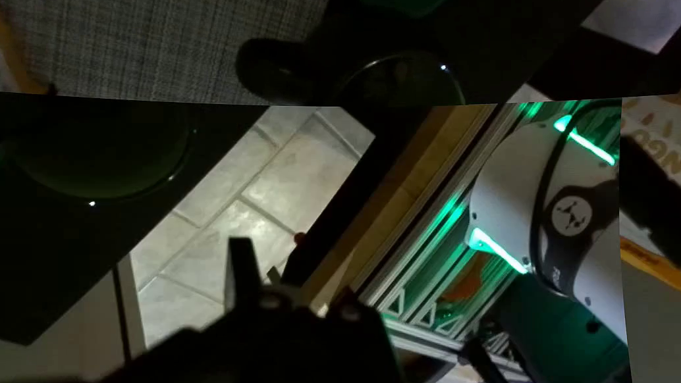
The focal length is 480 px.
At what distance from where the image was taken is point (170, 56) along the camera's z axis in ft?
1.061

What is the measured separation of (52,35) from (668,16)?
1.931ft

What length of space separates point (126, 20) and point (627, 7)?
0.541 metres

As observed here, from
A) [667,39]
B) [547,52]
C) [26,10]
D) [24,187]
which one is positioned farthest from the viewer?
[667,39]

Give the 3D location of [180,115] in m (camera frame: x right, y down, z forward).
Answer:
(-0.112, -0.053, 0.343)

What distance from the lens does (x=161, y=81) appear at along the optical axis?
1.084 ft

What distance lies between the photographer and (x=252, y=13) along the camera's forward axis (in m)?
0.319

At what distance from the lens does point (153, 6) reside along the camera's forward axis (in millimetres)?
306

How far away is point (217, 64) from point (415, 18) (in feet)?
0.463

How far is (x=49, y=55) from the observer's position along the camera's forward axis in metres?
0.308

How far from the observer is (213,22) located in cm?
31.7

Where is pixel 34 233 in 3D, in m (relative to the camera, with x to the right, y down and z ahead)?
(-0.228, 0.031, 0.370)

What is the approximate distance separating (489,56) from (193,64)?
0.218 metres

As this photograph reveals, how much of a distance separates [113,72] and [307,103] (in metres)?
0.145

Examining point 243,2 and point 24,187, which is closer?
point 243,2

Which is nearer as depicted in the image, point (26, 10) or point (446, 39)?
point (26, 10)

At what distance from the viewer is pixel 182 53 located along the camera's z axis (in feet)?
1.062

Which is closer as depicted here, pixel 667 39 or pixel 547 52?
pixel 547 52

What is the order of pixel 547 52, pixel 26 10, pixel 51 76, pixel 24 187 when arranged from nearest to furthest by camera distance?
pixel 26 10 → pixel 51 76 → pixel 24 187 → pixel 547 52

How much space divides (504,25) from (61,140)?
32.6 cm

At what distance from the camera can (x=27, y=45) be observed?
30.3cm

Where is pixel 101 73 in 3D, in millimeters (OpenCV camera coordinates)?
(-155, -77, 320)

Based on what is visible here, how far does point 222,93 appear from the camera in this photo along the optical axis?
13.49 inches
